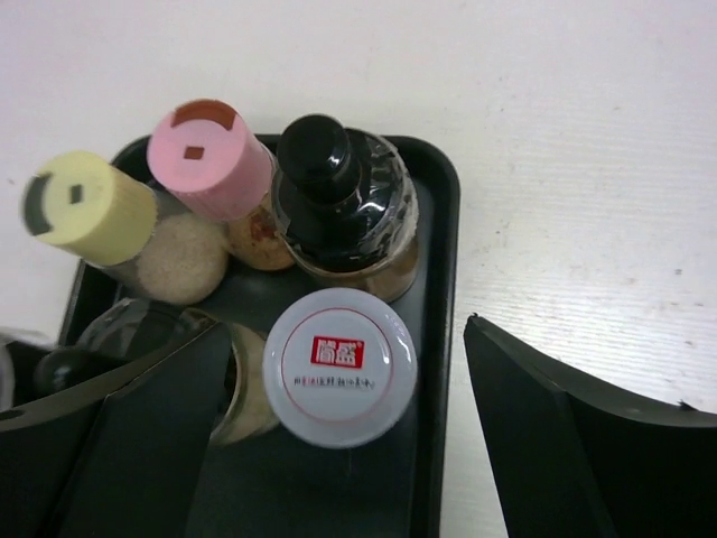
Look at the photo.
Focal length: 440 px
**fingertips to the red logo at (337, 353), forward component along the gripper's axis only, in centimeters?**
The red logo at (337, 353) is 0.5 cm ahead.

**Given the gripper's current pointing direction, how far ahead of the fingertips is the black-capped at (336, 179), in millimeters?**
Something like 40 mm.

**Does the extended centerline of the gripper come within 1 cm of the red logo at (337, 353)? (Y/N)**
N

